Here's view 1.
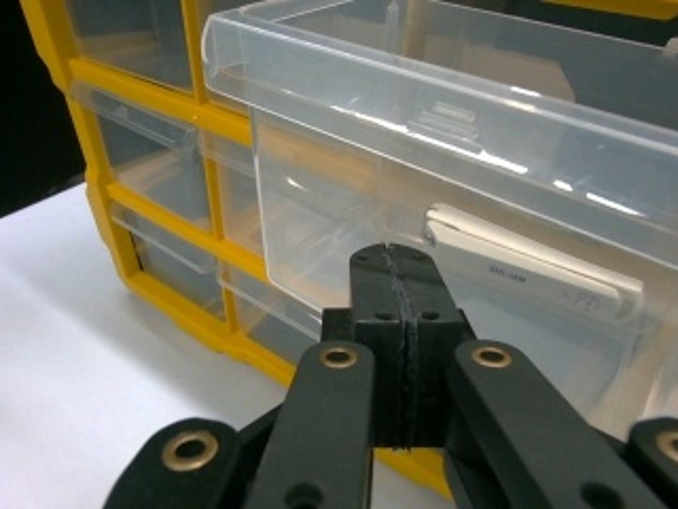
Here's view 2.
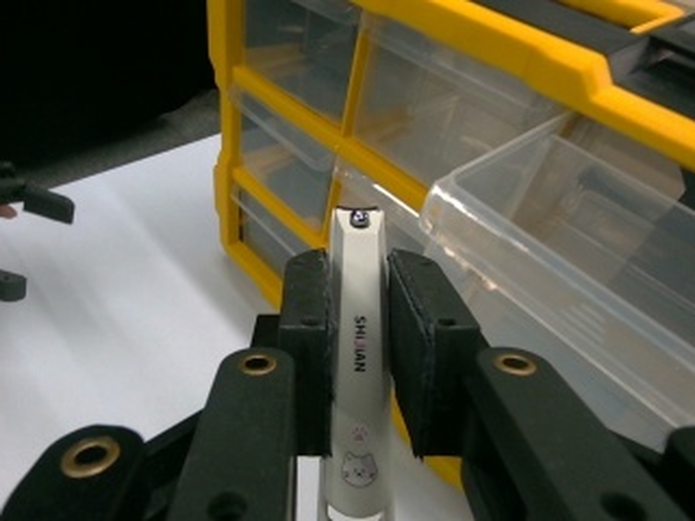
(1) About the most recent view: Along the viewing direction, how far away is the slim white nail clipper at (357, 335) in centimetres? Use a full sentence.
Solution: The camera sees the slim white nail clipper at (357, 335) at a depth of 8.3 centimeters.
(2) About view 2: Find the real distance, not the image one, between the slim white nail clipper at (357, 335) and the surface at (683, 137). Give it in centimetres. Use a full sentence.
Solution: Taking depth into account, the slim white nail clipper at (357, 335) and the surface at (683, 137) are 15.9 centimeters apart.
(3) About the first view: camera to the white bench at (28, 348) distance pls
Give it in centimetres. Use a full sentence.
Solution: Seen from the camera, the white bench at (28, 348) lies at a depth of 38.6 centimeters.
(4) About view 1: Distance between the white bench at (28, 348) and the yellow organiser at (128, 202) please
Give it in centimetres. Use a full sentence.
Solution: As the crow flies, the white bench at (28, 348) to the yellow organiser at (128, 202) is 15.6 centimeters.
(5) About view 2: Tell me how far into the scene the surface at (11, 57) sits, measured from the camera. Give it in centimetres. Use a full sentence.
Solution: From the lens, the surface at (11, 57) is about 111.1 centimeters away.
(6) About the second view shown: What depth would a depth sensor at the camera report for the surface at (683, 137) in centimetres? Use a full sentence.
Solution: The estimated depth of the surface at (683, 137) from the camera is 17.5 centimeters.
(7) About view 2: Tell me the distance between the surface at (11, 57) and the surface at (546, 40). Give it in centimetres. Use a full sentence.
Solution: A straight line from the surface at (11, 57) to the surface at (546, 40) would be 135.6 centimeters long.
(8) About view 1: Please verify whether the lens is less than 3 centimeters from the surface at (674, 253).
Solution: No
